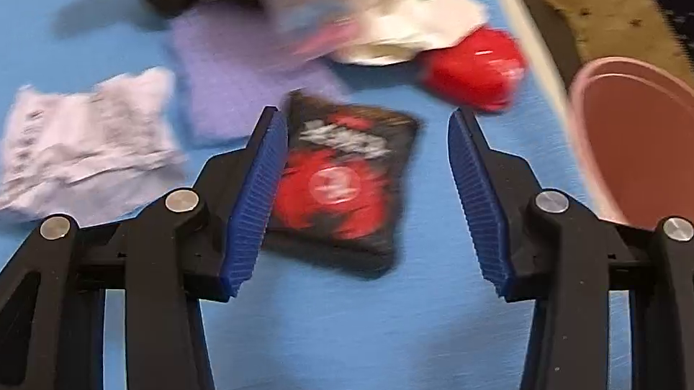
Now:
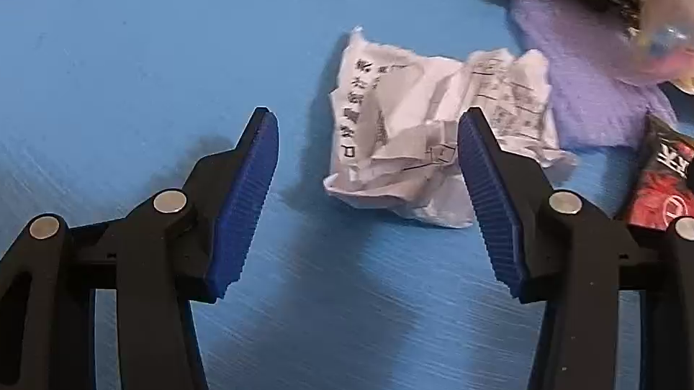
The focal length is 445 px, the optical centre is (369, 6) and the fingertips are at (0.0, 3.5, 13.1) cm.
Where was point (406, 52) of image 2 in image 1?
[55, 95]
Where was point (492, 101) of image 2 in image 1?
[108, 121]
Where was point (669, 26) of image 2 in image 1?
[298, 7]
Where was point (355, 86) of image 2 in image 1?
[26, 133]
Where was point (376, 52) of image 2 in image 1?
[43, 102]
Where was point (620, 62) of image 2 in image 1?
[269, 52]
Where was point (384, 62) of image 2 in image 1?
[48, 108]
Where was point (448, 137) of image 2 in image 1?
[62, 158]
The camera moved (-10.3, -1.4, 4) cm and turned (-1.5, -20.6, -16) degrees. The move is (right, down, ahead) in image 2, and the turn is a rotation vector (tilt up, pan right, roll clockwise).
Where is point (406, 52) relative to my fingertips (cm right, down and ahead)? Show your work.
Match in image 1: (55, 95)
Lens distortion: too large to triangulate
Estimated depth ~ 18.0 cm
Right of the camera = (x - centre x) * depth / focal length = (406 - 369) * 18.0 / 445 = 1.5 cm
Down from the camera = (y - centre y) * depth / focal length = (52 - 6) * 18.0 / 445 = 1.9 cm
From the fingertips = (right, down, depth) - fingertips = (1.5, 1.9, 18.0) - (0.0, 3.5, 13.1) = (1.5, -1.6, 4.9) cm
Would closing now pinch that exact spot? no
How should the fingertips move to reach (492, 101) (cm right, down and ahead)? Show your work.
Match in image 1: (108, 121)
Lens distortion: too large to triangulate
Estimated depth ~ 15.6 cm
Right of the camera ~ 4.5 cm
Down from the camera ~ 3.5 cm
From the fingertips = (right, down, depth) - fingertips = (4.5, 3.5, 15.6) - (0.0, 3.5, 13.1) = (4.5, 0.0, 2.5) cm
Would closing now pinch that exact spot? no
